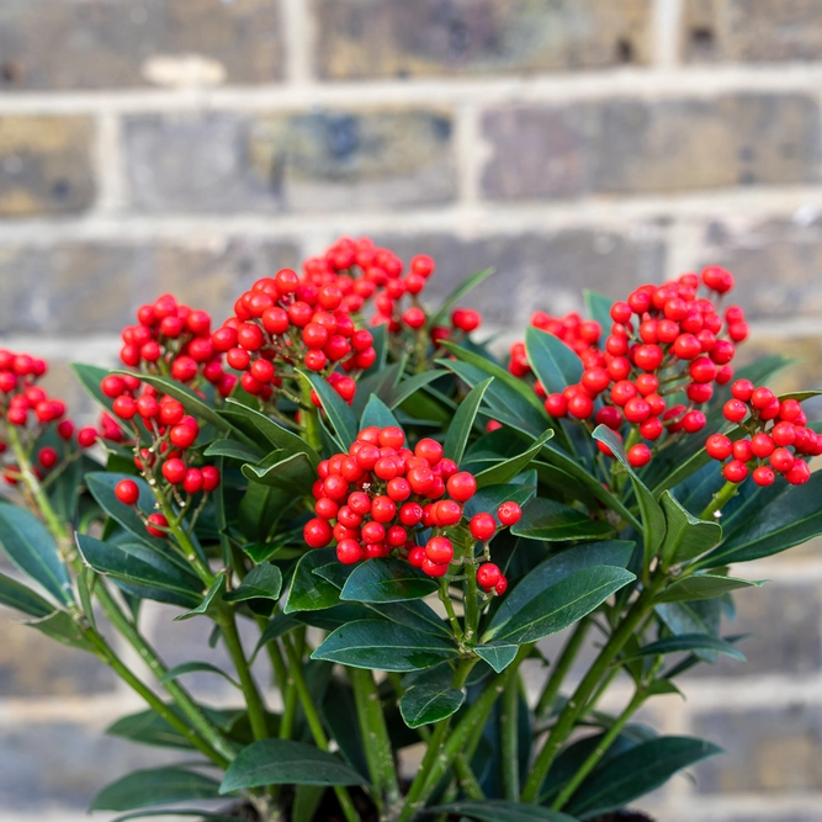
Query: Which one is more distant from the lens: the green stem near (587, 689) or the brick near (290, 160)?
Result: The brick
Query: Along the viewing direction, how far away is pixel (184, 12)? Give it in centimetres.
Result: Approx. 86.0 centimetres
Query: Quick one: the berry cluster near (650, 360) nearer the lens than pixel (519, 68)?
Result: Yep
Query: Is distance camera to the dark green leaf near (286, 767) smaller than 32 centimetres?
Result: Nope
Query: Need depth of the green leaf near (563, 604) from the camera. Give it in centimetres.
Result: Approx. 44.2 centimetres
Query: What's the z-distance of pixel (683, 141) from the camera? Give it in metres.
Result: Approx. 0.875 metres
